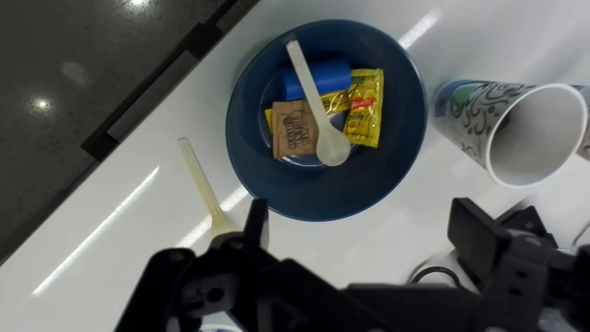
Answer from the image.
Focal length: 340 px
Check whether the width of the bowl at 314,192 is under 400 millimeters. Yes
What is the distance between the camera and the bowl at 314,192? 0.344 meters
